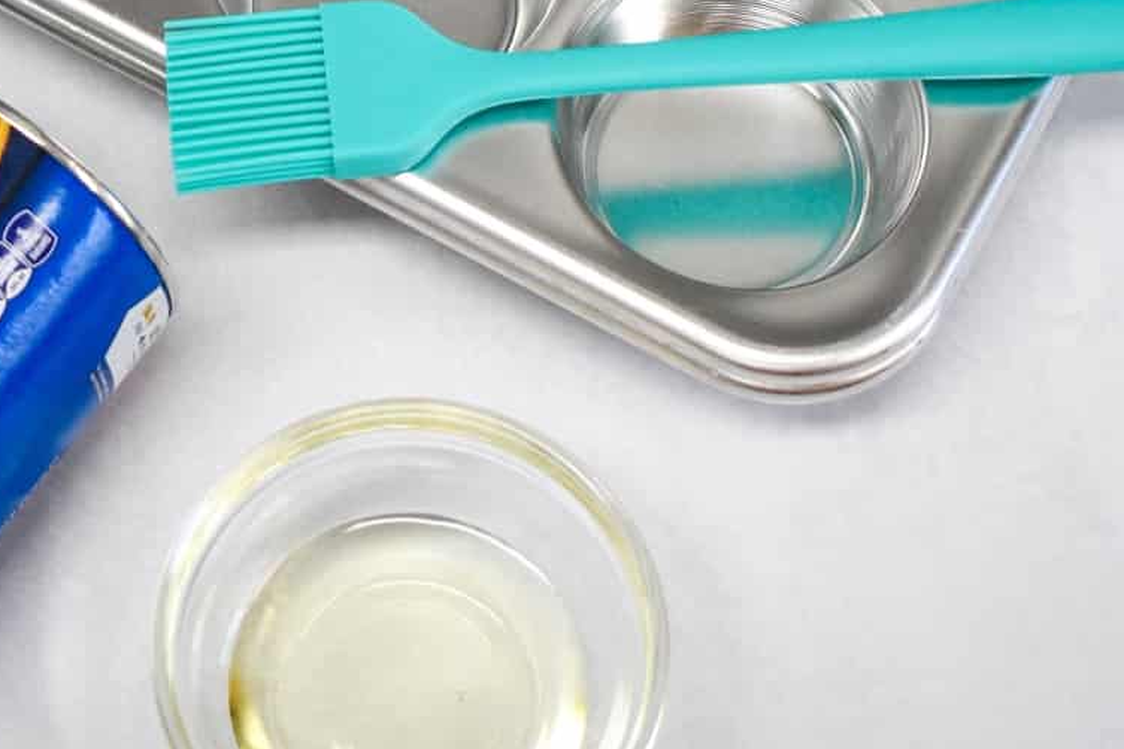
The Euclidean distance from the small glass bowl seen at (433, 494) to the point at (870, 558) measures 81 mm.
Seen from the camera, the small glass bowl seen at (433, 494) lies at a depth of 691 mm.
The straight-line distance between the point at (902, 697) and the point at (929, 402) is 58 mm.
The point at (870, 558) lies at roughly 696 mm from the camera.
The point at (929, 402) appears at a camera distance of 711 mm.
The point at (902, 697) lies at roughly 683 mm from the camera.
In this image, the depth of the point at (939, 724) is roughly 680 mm.
